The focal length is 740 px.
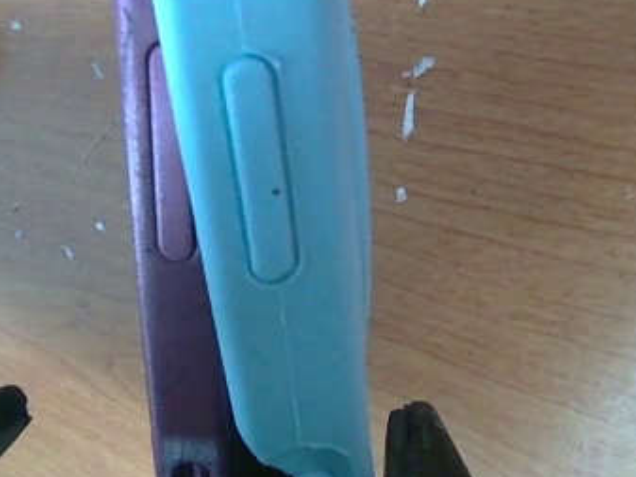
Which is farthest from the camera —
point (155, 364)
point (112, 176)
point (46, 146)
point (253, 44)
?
point (46, 146)

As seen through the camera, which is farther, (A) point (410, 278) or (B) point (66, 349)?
(B) point (66, 349)

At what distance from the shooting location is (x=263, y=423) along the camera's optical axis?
0.06 m

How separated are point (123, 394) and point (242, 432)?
0.23 metres

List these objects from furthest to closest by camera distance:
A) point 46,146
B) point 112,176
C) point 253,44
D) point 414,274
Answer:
point 46,146
point 112,176
point 414,274
point 253,44

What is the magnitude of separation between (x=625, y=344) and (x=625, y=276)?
0.049ft

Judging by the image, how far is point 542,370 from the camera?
6.67 inches

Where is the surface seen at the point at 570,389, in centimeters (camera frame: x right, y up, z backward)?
(5.7, -3.4, -16.6)

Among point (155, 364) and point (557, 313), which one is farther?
point (557, 313)

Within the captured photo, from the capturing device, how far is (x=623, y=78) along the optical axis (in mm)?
140

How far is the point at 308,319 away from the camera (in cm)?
5.9

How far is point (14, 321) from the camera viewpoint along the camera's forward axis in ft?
1.06

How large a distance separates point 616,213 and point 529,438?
60 millimetres

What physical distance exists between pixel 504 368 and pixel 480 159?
0.165 ft

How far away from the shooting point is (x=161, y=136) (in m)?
0.06

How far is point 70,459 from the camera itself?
0.32 m

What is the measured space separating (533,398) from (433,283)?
1.39 inches

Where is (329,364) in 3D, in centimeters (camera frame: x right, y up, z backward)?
(0.1, -1.0, -6.1)

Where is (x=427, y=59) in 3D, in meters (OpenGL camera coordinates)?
(0.025, 0.041, -0.166)

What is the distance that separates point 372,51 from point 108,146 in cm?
11.3

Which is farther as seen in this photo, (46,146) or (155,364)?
(46,146)

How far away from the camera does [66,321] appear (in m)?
0.29

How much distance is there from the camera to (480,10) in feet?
0.51
